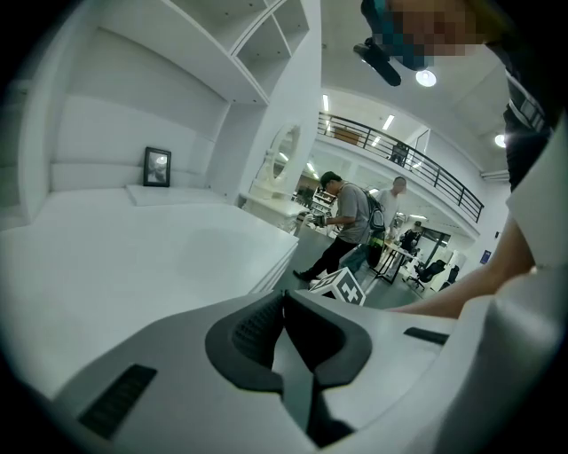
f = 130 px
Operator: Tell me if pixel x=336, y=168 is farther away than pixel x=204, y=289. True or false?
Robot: true
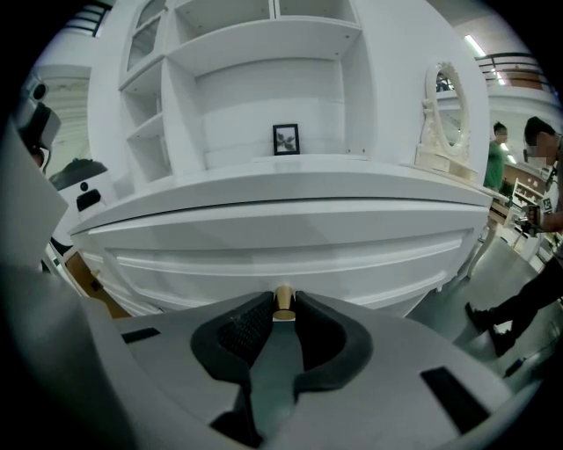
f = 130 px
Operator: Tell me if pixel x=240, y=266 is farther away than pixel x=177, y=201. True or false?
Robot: true
